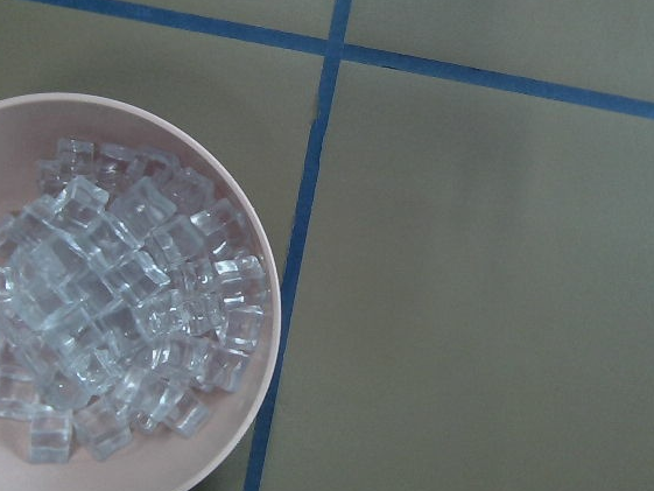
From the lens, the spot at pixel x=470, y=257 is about 14 in away.
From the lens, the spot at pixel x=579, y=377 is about 14 in away.
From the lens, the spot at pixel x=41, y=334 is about 11 in away.
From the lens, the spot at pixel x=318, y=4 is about 13 in away.
